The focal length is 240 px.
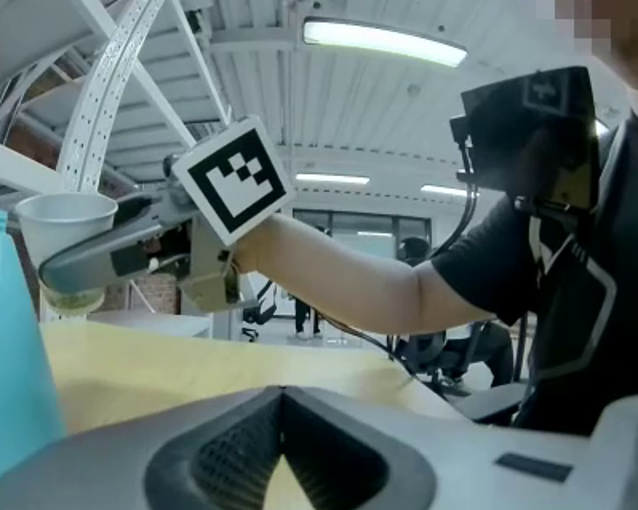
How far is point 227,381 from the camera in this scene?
23.3 centimetres

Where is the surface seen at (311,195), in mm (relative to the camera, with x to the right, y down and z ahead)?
(-147, -1184, 4761)

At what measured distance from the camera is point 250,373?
26.5cm

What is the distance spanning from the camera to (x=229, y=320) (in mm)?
2047

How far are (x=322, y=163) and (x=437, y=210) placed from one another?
8.948ft

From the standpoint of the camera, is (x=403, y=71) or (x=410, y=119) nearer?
(x=403, y=71)

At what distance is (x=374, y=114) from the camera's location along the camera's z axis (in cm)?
275.0

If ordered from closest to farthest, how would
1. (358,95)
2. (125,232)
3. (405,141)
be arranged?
(125,232) → (358,95) → (405,141)

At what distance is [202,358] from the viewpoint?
29.0cm

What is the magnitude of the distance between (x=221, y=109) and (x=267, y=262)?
1416 mm

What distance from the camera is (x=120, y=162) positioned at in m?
0.985

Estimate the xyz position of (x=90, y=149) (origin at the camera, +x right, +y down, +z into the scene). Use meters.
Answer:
(-0.490, -0.244, 0.369)

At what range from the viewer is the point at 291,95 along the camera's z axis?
2.411 m

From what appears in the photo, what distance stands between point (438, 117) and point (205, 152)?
342.8cm

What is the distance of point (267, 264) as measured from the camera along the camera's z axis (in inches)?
9.14

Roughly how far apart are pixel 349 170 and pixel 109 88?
12.981 ft

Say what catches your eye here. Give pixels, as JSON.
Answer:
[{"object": "cup", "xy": [69, 215]}]

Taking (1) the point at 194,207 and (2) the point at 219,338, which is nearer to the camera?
(1) the point at 194,207
